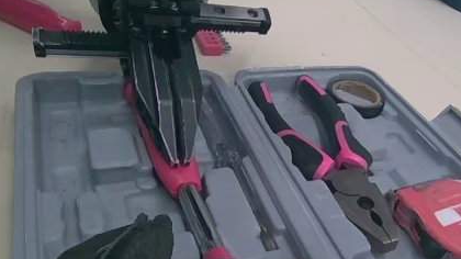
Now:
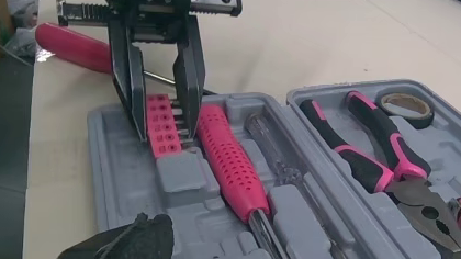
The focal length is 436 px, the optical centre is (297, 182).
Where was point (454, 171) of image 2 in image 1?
[396, 163]
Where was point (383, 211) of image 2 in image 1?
[318, 199]
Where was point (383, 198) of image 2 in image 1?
[320, 185]
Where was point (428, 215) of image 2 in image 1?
[363, 205]
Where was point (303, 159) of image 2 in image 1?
[243, 142]
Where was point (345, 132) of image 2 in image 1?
[291, 116]
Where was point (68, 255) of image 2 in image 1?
on the gripper
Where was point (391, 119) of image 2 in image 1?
[339, 106]
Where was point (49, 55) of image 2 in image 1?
out of view
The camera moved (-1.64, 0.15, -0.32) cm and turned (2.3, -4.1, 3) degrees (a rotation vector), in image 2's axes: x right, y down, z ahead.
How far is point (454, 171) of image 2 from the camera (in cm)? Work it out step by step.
Same point in image 1: (396, 163)
Lens distortion: small
Without the rotation = (396, 163) rotated by (-2.3, 4.1, -3) degrees = (429, 174)
Shift in x = 429 - 454 = -25 px
Pixels from centre = 429 - 297 = 132 px
Depth = (focal length × move right - pixels from centre × move ahead) / shift = (436 × (-1.64) - 132 × (-0.32)) / (-25) = (-715.04 - (-42.24)) / (-25) = -672.8 / (-25) = 26.9 cm
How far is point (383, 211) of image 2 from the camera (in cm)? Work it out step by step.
Same point in image 1: (318, 199)
Lens distortion: small
Without the rotation = (318, 199) rotated by (-2.3, 4.1, -3) degrees = (351, 215)
Shift in x = 351 - 383 = -32 px
Pixels from centre = 351 - 297 = 54 px
Depth = (focal length × move right - pixels from centre × move ahead) / shift = (436 × (-1.64) - 54 × (-0.32)) / (-32) = (-715.04 - (-17.28)) / (-32) = -697.76 / (-32) = 21.8 cm
